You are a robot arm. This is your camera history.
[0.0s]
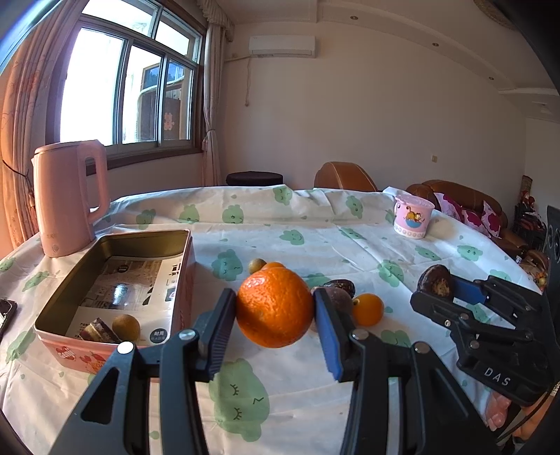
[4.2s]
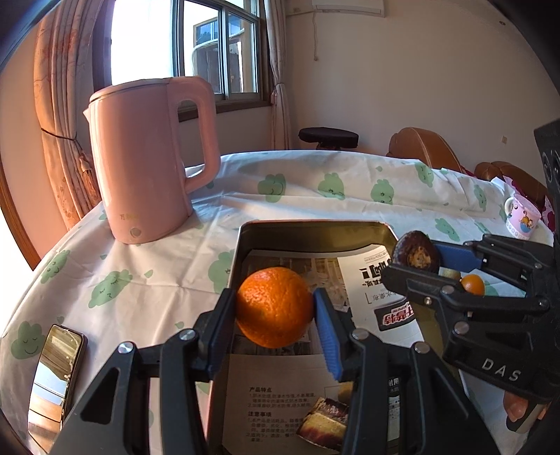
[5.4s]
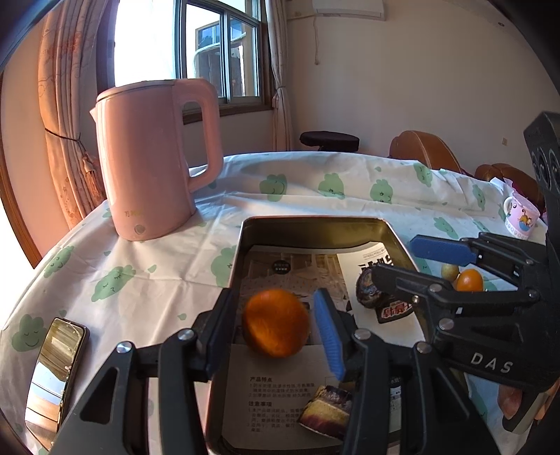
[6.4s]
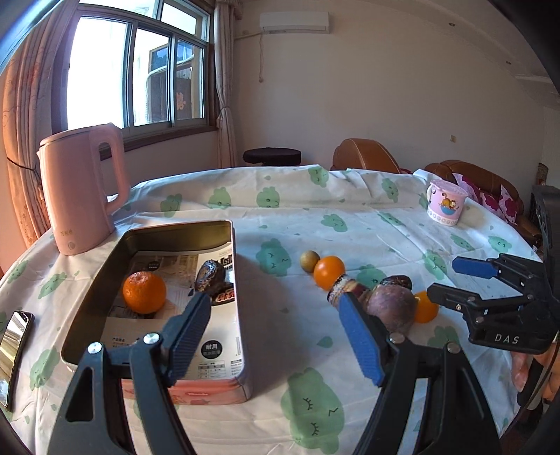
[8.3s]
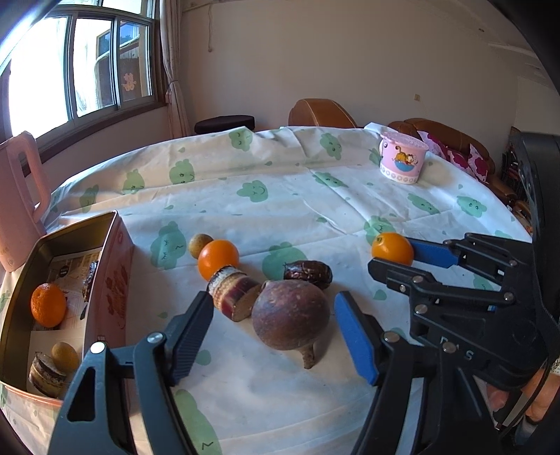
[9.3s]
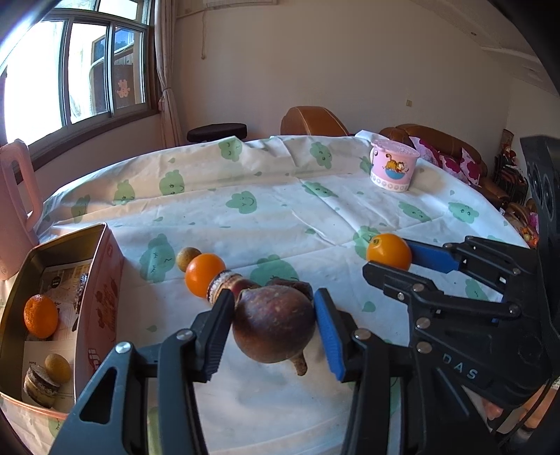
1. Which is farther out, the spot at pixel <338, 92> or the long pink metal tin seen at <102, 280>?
spot at pixel <338, 92>
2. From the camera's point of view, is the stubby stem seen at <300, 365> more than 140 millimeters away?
no
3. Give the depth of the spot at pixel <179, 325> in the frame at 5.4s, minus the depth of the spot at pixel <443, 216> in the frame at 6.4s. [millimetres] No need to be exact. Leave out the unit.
-206
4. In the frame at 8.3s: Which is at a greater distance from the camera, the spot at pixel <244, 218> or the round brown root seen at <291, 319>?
spot at pixel <244, 218>
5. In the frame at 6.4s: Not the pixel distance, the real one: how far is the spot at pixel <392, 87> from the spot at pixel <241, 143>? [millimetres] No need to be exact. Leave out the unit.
1986
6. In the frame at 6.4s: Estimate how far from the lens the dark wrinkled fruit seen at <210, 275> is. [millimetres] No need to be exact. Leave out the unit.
196
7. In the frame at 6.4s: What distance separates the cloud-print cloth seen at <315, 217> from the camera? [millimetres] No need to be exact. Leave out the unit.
376
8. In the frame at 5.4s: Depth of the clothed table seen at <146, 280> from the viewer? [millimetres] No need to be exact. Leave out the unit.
202
